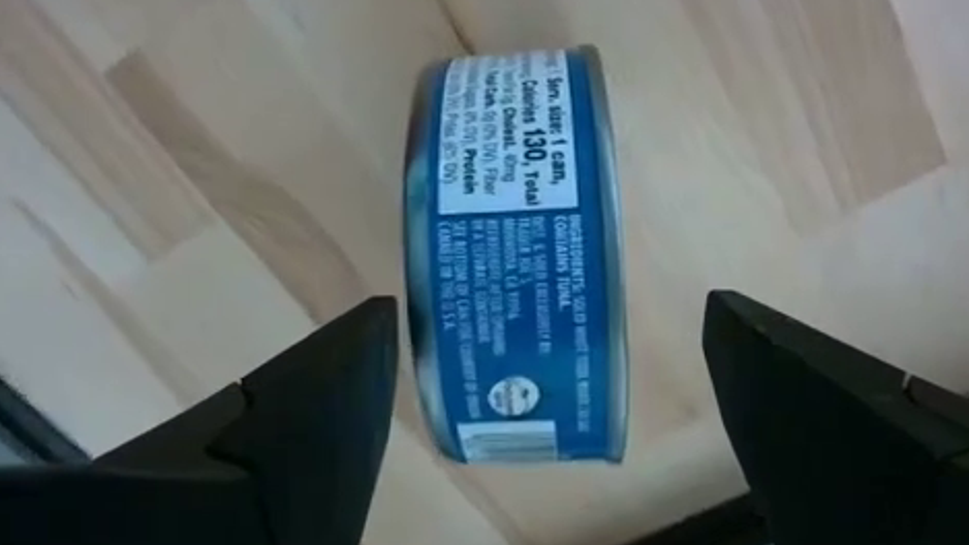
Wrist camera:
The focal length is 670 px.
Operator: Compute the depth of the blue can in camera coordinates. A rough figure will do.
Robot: The depth is 10 cm.
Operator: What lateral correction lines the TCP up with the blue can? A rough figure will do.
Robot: Probably 1 cm to the left.
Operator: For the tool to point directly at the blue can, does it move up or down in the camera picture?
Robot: It has to go up to point at the blue can.
